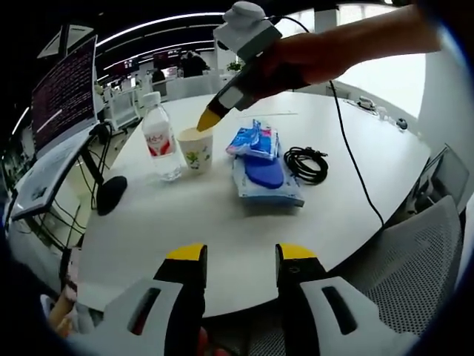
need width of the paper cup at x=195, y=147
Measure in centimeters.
Approx. 5.8 centimeters

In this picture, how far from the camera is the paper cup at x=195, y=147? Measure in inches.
Approx. 10.7 inches

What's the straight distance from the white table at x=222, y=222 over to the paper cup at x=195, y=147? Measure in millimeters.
Approx. 139 millimeters

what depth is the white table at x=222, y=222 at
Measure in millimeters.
Approx. 227 millimeters

